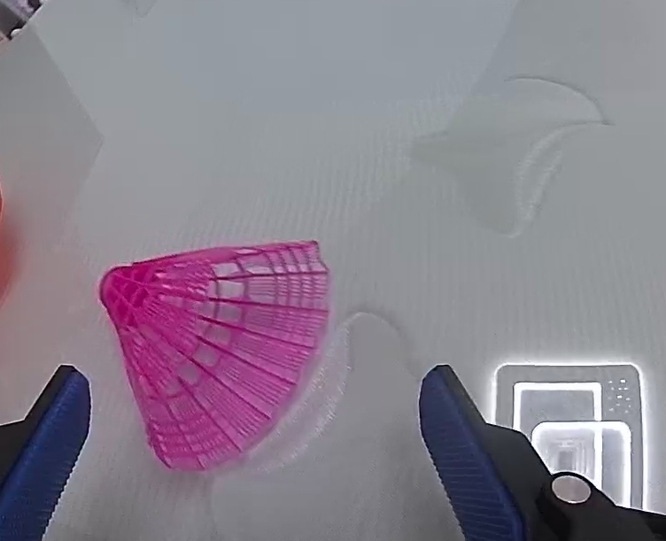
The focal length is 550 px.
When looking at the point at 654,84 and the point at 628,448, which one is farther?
the point at 654,84

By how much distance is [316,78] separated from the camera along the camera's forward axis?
0.752ft

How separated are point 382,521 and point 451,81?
0.17 metres

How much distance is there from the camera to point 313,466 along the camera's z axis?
0.14m

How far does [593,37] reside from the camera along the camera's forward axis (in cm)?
21.5

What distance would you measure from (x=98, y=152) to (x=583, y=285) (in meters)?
0.21

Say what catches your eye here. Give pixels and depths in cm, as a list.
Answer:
- pink plastic shuttlecock (226, 353): 16.0 cm

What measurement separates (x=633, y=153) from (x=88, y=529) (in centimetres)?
22.0

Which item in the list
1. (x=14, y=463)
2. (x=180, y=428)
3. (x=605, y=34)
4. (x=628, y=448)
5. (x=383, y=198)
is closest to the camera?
(x=14, y=463)

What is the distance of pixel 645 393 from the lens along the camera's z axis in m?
0.13

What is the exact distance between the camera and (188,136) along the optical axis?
224mm

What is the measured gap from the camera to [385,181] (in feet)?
0.62

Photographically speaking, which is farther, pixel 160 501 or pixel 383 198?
pixel 383 198

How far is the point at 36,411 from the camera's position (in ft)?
0.29

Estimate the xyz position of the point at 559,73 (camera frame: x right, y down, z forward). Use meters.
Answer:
(0.097, -0.080, 0.205)

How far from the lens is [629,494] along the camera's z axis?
11.8 cm

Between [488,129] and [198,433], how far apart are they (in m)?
0.14

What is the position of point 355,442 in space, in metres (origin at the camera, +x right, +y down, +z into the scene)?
(0.007, 0.046, 0.141)
